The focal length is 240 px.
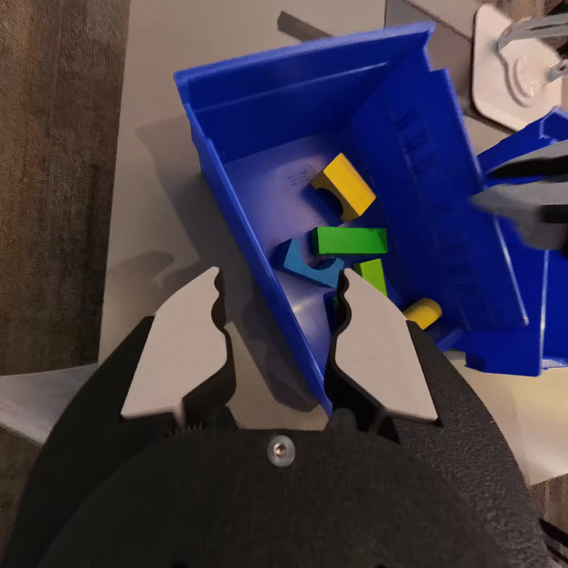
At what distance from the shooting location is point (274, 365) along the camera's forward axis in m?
0.250

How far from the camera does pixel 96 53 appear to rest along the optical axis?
0.799m

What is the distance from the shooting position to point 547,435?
41.7cm

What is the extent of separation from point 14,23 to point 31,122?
299mm

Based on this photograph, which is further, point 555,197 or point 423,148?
point 423,148

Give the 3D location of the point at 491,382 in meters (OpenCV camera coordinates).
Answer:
(0.319, 0.152, 0.367)

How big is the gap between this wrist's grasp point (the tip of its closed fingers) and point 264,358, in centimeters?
13.5

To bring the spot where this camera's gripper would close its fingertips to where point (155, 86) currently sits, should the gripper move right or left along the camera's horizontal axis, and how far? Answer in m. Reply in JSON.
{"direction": "left", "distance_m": 0.114}

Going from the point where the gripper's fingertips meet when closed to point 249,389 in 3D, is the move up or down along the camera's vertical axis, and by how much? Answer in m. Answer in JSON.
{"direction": "down", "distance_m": 0.114}

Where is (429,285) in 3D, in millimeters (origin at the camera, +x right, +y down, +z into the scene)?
(176, 2, 287)

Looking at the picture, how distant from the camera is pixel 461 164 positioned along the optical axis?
0.695ft

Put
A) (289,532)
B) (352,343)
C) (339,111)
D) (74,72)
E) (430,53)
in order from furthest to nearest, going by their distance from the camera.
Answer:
(74,72), (430,53), (339,111), (352,343), (289,532)

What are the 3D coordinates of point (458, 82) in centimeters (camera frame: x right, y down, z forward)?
(25.4, -29.3, 34.7)

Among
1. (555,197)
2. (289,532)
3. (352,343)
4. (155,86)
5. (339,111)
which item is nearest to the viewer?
(289,532)

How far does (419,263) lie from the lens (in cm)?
28.5

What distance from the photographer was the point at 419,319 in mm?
274

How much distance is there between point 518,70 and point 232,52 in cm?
45.0

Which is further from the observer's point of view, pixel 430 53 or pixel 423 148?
pixel 430 53

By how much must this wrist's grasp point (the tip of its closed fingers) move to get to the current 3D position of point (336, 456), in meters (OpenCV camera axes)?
(0.011, 0.043, -0.096)

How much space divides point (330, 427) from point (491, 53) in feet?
1.910

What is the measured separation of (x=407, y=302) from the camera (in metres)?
0.305

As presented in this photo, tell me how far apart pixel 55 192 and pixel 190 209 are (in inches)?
33.98

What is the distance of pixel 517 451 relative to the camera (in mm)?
389

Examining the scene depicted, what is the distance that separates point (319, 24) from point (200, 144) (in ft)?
0.830

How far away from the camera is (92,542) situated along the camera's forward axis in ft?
0.124

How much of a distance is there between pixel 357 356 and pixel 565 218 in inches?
7.50

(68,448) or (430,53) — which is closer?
(68,448)
